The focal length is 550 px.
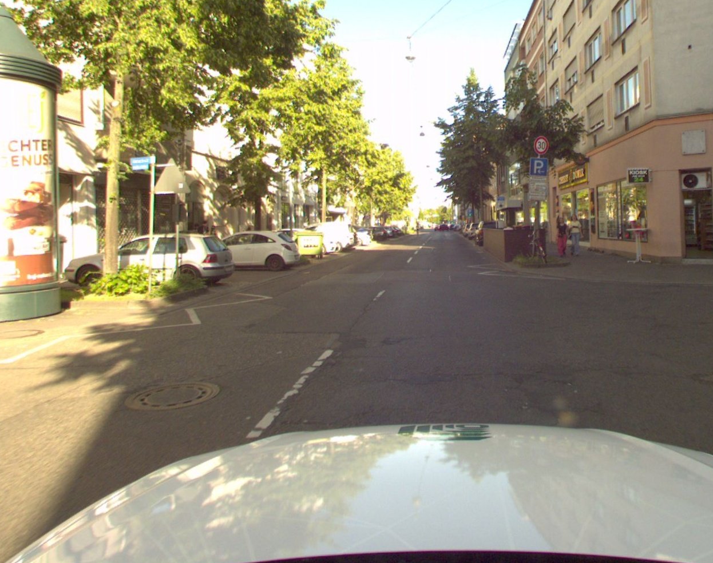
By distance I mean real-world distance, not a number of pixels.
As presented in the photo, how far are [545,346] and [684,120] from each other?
12651 mm

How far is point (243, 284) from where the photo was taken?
55.3 feet

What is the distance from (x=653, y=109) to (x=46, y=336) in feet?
54.5

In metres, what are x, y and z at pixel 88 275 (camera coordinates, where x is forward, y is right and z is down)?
(15.29, -6.62, -0.25)

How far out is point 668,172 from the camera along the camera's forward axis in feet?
51.5

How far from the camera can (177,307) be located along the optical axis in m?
12.3

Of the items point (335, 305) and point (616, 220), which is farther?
point (616, 220)

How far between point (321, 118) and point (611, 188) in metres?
11.9

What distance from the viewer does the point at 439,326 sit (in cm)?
845

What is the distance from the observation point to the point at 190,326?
949cm

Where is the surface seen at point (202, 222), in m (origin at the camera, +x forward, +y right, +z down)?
(30.64, -7.88, -3.21)

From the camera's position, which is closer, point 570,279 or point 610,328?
point 610,328

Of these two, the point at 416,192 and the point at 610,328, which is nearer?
the point at 610,328

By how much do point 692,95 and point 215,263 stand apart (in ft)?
47.7

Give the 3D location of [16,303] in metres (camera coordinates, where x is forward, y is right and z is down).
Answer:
(10.21, -5.49, 0.29)

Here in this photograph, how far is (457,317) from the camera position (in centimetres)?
923

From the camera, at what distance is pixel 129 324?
1020cm

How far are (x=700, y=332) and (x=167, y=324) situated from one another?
8.39 metres

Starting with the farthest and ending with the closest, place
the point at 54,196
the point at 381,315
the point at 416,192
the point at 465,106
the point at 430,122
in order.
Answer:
the point at 416,192 > the point at 430,122 > the point at 465,106 > the point at 54,196 > the point at 381,315

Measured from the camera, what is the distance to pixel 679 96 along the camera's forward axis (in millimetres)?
15229

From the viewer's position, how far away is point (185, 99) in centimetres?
1094

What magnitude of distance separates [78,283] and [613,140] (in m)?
18.3

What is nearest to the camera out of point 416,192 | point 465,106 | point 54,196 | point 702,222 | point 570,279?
point 54,196
